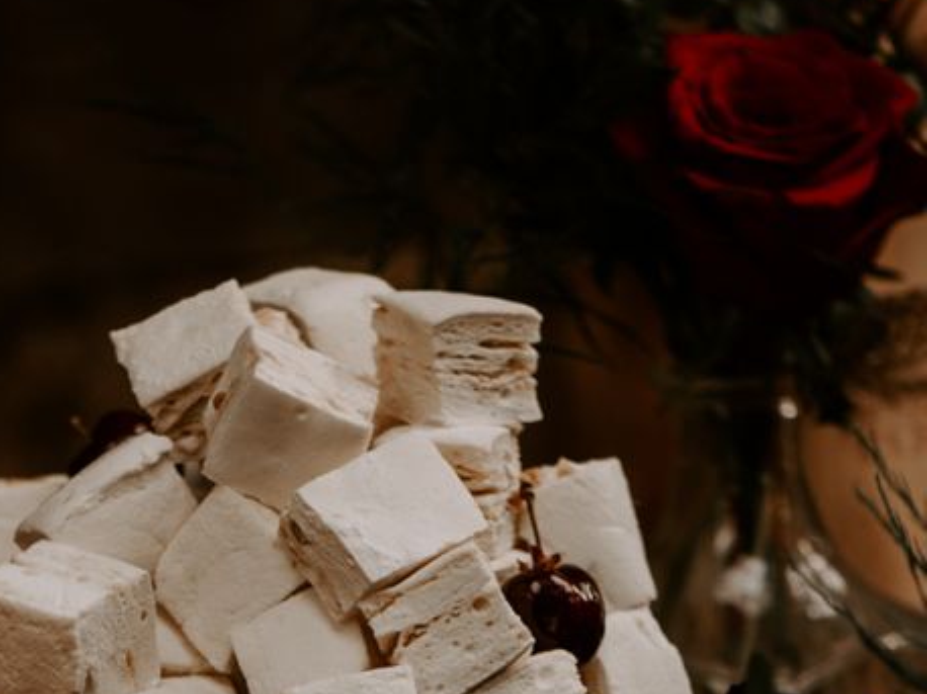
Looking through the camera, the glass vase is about 90.3 cm away.
